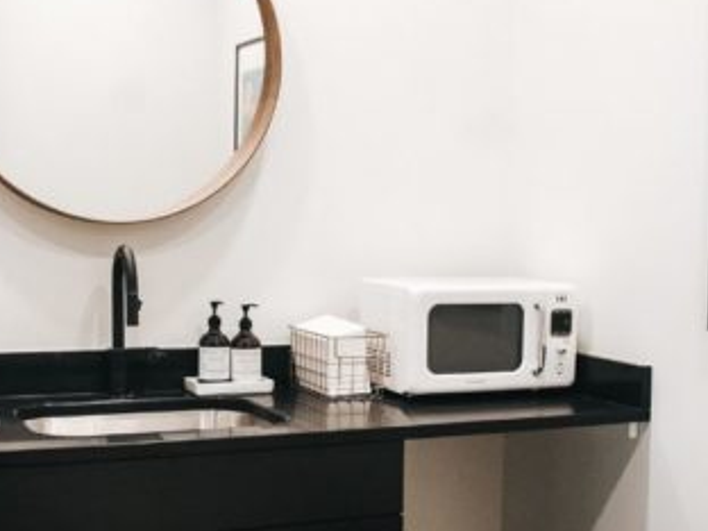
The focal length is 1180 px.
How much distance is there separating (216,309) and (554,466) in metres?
0.91

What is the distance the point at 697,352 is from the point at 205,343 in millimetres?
1031

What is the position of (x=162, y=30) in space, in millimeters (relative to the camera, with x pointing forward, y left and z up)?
(2611, 422, 517)

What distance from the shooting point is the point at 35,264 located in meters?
2.55

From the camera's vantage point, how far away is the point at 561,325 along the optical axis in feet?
8.56

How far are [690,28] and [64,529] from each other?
5.10 feet

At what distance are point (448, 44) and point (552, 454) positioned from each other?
3.40ft

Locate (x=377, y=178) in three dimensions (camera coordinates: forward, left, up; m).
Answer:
(2.87, -0.06, 0.21)

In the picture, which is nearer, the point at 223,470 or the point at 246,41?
the point at 223,470

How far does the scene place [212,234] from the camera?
8.88 ft

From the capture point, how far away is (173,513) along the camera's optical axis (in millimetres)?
2117

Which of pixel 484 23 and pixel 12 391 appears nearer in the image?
pixel 12 391

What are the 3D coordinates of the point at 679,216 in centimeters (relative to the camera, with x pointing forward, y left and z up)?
(244, -67, 10)

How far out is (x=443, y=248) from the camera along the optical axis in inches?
116

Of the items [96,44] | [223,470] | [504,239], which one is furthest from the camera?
[504,239]

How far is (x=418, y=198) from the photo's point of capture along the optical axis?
2912 millimetres

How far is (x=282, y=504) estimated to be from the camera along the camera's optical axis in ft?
7.23

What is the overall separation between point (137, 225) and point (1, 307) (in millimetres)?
340

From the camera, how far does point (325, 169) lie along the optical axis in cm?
281

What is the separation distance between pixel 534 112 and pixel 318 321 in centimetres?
76

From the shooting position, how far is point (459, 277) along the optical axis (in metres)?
2.95

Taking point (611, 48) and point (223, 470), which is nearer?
point (223, 470)

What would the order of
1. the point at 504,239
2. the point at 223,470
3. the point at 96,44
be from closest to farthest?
1. the point at 223,470
2. the point at 96,44
3. the point at 504,239
